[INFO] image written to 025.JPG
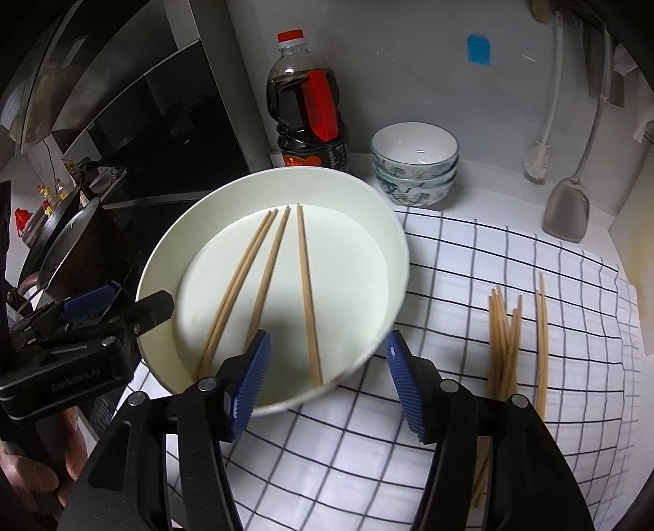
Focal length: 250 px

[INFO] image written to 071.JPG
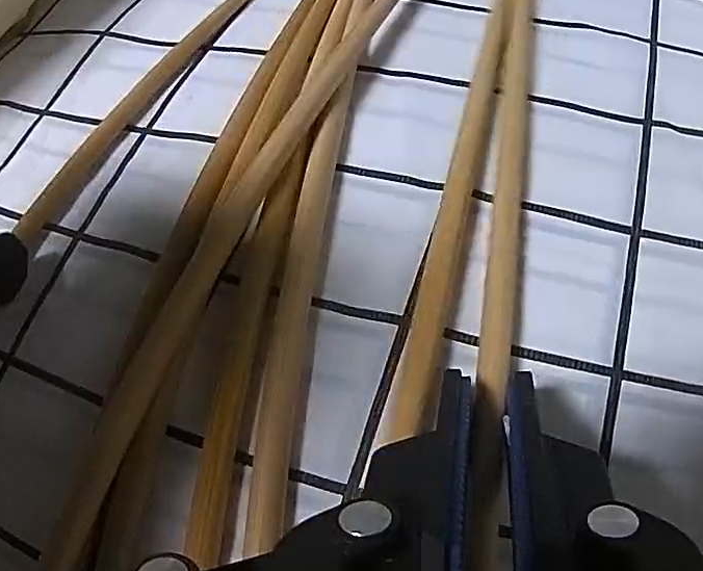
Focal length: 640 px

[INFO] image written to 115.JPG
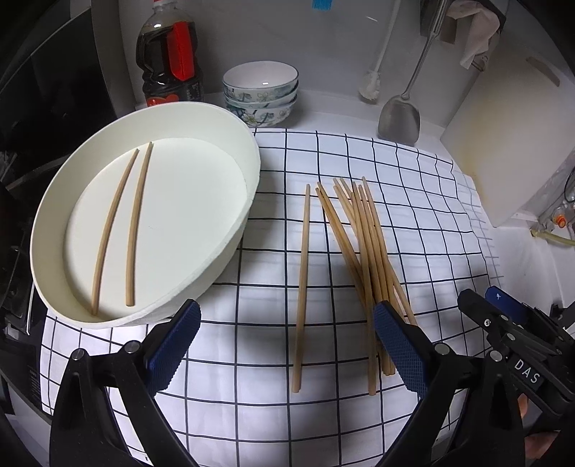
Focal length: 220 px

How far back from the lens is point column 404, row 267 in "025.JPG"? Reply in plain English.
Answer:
Maybe 19.0 centimeters.
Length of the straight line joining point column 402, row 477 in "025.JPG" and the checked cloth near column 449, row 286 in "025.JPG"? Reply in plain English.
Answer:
roughly 20.9 centimeters
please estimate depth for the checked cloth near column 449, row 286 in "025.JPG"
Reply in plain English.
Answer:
It's 26.5 centimeters away.
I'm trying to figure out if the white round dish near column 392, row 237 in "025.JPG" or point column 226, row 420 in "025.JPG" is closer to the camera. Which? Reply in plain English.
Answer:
Point column 226, row 420 in "025.JPG" is closest.
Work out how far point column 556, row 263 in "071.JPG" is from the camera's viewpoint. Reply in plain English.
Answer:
Estimated at 14.4 centimeters.
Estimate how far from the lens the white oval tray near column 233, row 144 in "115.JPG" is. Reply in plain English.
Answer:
24.1 centimeters.
